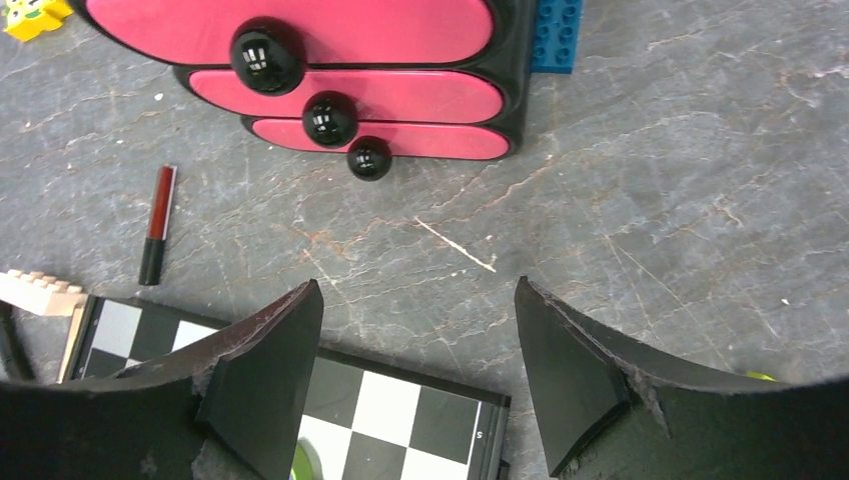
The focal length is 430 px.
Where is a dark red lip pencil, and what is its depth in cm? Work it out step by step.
Pixel: (156, 225)
Edge pixels: (147, 285), (170, 166)
Size in the image = √((170 − 147)² + (285 − 166)²) = 121 px
Real size ≈ 10.1 cm
Distance = focal length × real size ÷ size in the image = 430 × 10.1 ÷ 121 = 35.9 cm
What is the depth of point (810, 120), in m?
0.261
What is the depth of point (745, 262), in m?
0.256
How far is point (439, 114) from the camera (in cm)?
23.4
